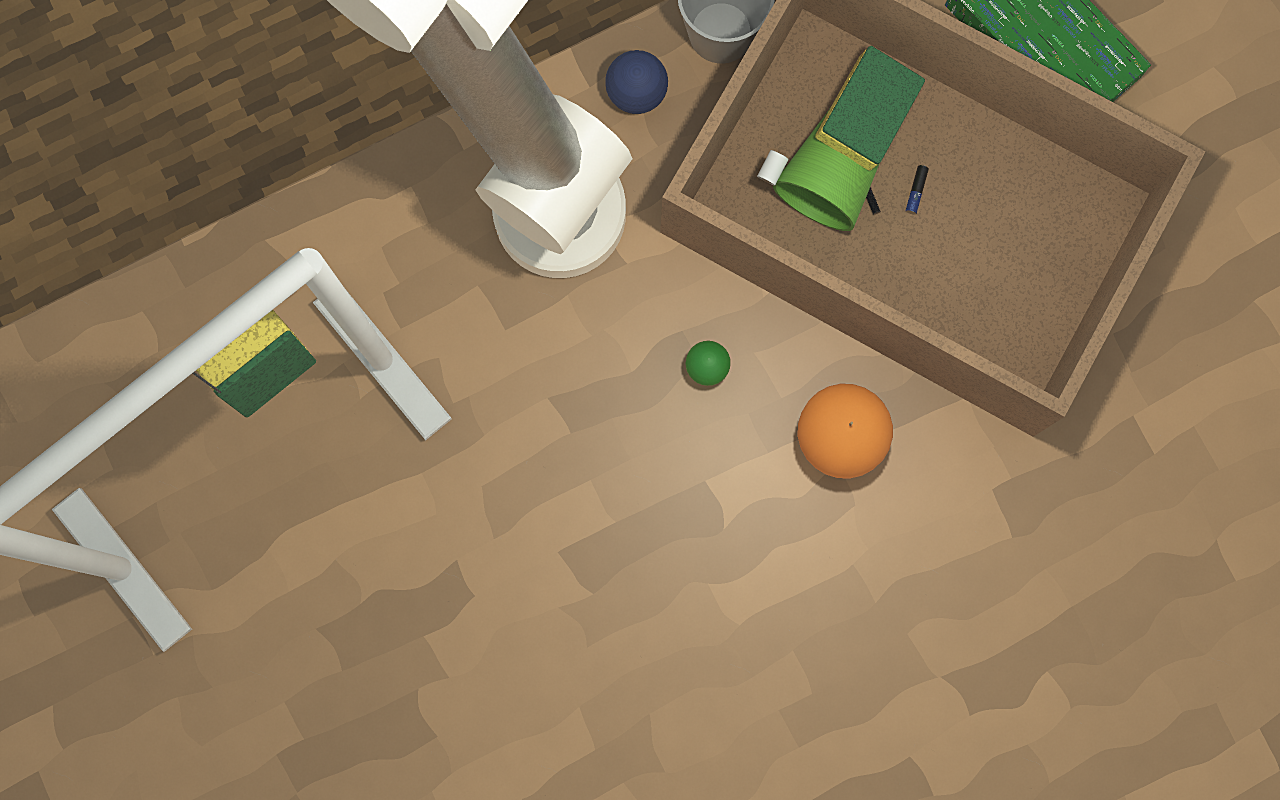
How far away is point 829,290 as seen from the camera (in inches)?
60.11

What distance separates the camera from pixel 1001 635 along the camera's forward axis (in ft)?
5.23

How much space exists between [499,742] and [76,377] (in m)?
0.50

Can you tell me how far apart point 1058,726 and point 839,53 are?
63.4cm

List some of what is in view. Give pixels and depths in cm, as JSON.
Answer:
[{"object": "sponge", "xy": [870, 108], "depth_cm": 156.3}, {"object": "cup", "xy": [723, 25], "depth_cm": 167.8}]

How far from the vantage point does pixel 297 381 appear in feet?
5.34

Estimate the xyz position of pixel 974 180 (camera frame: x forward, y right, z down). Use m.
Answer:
(1.657, 0.304, -0.199)

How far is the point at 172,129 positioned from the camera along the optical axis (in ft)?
8.65

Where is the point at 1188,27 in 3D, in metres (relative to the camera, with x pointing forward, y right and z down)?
(1.684, 0.506, -0.344)

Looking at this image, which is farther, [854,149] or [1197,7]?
[1197,7]

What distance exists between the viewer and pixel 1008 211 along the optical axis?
1652mm

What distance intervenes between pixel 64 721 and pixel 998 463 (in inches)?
33.34

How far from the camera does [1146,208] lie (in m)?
1.62

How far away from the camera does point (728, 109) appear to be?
5.076 feet

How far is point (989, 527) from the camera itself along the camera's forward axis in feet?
5.28

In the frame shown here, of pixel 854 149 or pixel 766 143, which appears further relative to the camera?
pixel 766 143

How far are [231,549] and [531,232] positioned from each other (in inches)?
15.33
